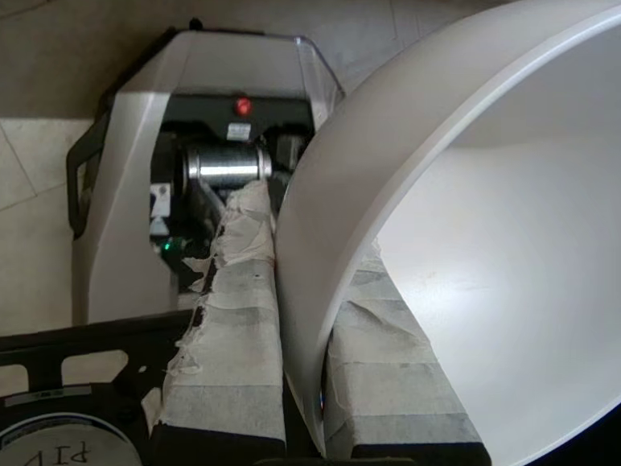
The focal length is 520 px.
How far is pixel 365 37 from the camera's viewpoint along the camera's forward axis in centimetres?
124.1

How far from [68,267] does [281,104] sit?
0.593 metres

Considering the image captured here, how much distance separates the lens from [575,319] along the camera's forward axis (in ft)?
0.497

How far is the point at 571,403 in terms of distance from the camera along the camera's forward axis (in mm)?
148

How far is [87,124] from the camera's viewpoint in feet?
3.328

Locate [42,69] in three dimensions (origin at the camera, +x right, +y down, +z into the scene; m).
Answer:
(-0.516, -0.315, 0.947)

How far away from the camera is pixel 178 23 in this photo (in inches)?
40.75

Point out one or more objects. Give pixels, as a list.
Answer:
- white bowl (532, 218)

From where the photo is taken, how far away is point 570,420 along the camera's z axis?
14.7cm

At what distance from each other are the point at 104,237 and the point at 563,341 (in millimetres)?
825

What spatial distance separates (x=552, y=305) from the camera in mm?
153

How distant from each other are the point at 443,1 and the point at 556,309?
4.314 feet

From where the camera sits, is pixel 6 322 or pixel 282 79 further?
pixel 6 322

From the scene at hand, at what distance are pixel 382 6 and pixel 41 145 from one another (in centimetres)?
82.1

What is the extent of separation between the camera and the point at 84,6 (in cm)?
94.7

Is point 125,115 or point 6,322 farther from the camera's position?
point 6,322

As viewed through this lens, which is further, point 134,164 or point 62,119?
point 62,119

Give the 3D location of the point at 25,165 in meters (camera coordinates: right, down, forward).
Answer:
(-0.574, -0.136, 0.986)
